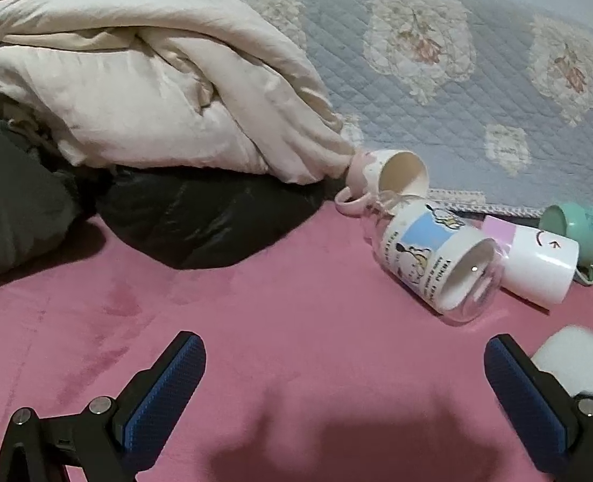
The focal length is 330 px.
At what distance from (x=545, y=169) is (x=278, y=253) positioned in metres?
0.475

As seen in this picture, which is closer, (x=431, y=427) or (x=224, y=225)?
(x=431, y=427)

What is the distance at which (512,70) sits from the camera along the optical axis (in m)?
0.416

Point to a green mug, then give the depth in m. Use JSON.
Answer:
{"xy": [581, 230], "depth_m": 0.300}

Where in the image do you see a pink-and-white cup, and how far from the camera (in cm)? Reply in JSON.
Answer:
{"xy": [533, 262], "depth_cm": 25.2}

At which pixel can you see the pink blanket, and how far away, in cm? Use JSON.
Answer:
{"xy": [290, 311], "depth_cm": 27.4}

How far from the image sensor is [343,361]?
0.231 metres

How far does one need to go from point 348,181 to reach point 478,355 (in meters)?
0.273

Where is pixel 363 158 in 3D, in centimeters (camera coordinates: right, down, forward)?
(8.4, -10.6, 40.5)

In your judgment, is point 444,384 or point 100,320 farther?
point 100,320

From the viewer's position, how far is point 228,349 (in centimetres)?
23.9

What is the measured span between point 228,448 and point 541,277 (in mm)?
297

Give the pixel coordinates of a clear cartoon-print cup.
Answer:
(436, 262)

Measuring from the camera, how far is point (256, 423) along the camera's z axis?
0.189m

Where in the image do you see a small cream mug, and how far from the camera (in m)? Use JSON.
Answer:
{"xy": [387, 176], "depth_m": 0.380}

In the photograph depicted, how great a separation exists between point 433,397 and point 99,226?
38.4cm

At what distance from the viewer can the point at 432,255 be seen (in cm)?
24.6

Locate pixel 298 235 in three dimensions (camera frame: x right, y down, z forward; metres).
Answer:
(0.003, -0.007, 0.369)

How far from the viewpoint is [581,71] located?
0.370 metres

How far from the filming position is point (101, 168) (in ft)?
0.979

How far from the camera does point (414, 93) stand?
1.564 ft

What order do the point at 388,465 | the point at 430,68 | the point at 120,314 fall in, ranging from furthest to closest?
the point at 430,68, the point at 120,314, the point at 388,465
